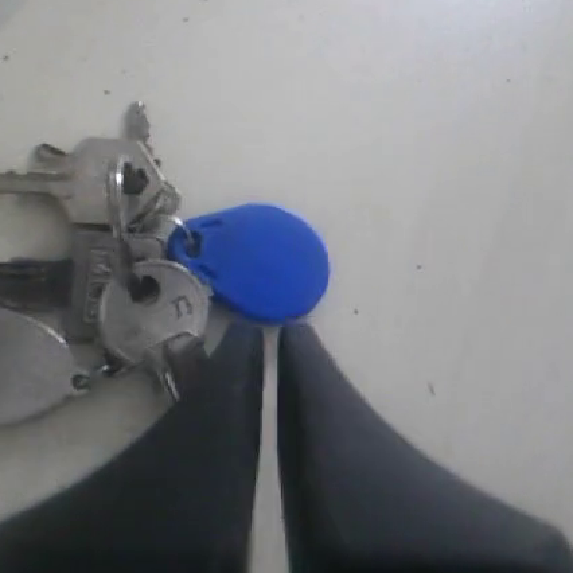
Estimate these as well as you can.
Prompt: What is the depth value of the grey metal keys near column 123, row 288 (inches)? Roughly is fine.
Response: Looks like 6 inches.

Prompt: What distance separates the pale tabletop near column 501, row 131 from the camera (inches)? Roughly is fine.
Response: About 8 inches from the camera.

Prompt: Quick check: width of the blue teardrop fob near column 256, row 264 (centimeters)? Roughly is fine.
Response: About 3 centimeters, judging by the image.

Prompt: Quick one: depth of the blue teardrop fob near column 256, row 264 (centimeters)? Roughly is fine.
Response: It's 16 centimeters away.

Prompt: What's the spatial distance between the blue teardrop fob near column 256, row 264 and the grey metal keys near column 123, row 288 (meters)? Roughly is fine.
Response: ~0.03 meters

